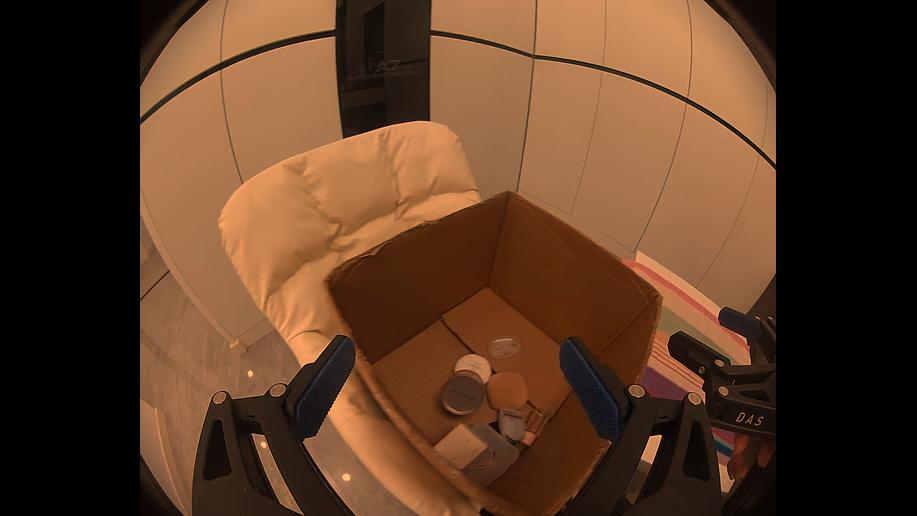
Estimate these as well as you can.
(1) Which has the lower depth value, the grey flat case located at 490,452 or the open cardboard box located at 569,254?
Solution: The grey flat case.
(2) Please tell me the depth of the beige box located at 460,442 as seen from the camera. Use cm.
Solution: 22.0 cm.
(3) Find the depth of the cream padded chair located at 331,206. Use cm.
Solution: 36.7 cm.
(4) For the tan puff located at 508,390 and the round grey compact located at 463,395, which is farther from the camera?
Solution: The tan puff.
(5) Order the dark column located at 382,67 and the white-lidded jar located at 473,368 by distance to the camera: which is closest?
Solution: The white-lidded jar.
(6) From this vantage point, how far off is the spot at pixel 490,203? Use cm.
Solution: 33.6 cm.
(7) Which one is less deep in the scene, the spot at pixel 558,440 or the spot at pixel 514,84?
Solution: The spot at pixel 558,440.
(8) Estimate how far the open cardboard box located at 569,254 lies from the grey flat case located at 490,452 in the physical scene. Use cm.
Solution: 29.4 cm.
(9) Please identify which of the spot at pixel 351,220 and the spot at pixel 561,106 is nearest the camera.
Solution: The spot at pixel 351,220.
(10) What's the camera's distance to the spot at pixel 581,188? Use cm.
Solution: 124.6 cm.
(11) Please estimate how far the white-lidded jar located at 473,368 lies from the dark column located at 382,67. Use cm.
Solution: 92.5 cm.
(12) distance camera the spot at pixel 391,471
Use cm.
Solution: 17.1 cm.
